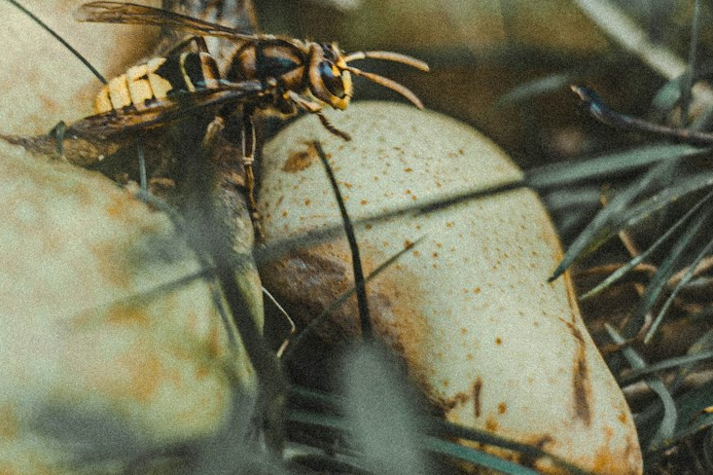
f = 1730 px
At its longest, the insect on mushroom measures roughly 3.6 centimetres.
